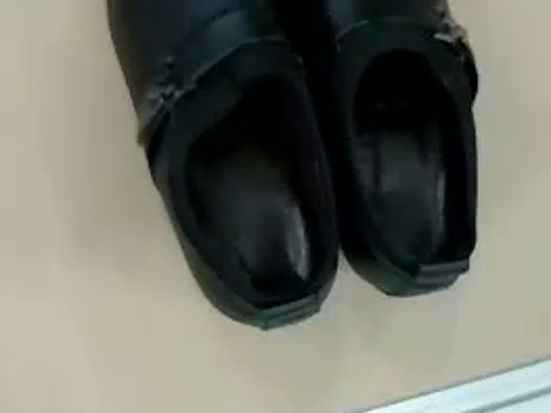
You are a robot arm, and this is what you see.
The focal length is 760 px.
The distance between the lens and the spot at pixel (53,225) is 0.410 m.
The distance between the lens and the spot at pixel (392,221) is 0.368 m.
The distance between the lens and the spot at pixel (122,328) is 0.417 m.
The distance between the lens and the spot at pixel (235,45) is 0.326 m.
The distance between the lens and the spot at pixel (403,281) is 0.359 m.
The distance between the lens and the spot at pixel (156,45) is 0.351 m.
